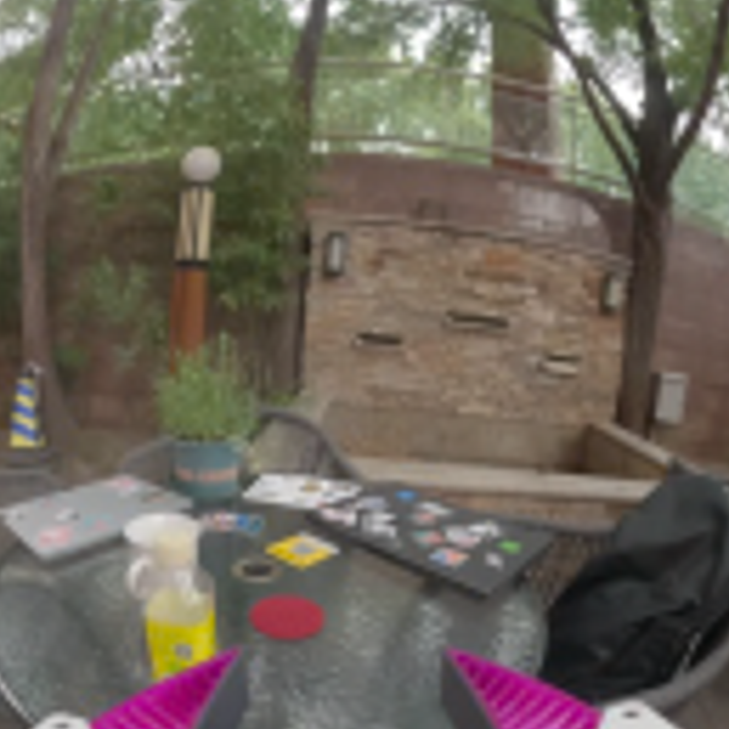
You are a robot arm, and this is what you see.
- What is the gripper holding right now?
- Nothing.
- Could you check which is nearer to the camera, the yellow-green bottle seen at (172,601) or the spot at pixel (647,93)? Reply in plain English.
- Between the yellow-green bottle seen at (172,601) and the spot at pixel (647,93), the lens is nearest to the yellow-green bottle seen at (172,601).
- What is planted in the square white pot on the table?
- The pot on the table is round and blue-green, not square and white, and it holds a leafy green plant.
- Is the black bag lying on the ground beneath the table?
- No, the black bag is on a chair at the right side of the table.
